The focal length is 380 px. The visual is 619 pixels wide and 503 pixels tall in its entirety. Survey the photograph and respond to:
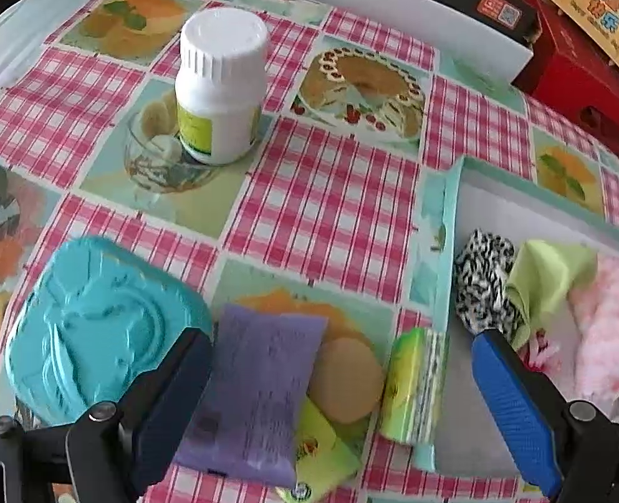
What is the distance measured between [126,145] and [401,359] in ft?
0.785

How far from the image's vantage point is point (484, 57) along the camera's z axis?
0.401 m

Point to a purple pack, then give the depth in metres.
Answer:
(254, 389), 0.185 metres

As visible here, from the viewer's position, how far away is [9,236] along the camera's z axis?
208mm

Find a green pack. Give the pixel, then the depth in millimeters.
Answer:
(413, 383), 185 millimeters

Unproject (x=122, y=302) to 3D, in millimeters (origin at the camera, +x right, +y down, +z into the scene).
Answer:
(-72, 20, 134)

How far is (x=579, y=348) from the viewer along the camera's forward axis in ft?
0.810

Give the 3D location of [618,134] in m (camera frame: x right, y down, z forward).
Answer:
(0.492, -0.182, 0.445)

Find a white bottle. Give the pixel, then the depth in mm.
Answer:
(220, 84), 193 mm

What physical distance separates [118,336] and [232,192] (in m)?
0.151

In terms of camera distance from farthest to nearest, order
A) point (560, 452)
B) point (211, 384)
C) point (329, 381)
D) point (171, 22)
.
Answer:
point (171, 22)
point (329, 381)
point (211, 384)
point (560, 452)

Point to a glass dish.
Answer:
(154, 165)

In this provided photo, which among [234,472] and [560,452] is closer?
[560,452]

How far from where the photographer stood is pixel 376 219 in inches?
10.76

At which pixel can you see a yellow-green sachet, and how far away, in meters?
[323,458], 0.185 meters

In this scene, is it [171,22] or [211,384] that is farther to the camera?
[171,22]

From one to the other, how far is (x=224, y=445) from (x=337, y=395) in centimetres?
7.2

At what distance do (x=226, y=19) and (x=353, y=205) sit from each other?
0.155 meters

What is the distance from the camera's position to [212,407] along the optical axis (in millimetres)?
174

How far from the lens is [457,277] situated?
0.245 metres

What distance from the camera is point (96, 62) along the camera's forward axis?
27.3 cm

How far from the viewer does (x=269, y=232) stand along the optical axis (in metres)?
0.253

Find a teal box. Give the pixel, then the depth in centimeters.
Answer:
(98, 327), 12.9 centimeters
